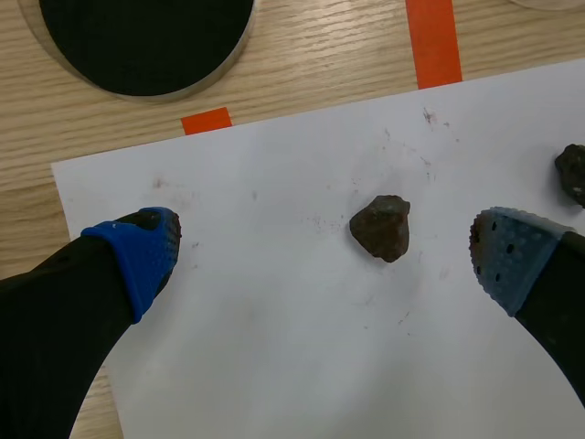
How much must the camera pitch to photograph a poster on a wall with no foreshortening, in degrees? 85
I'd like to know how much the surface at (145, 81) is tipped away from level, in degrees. 29
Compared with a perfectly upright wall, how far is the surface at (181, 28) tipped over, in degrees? 83
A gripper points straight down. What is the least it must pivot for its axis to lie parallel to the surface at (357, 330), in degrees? 90
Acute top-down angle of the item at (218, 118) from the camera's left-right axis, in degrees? 12
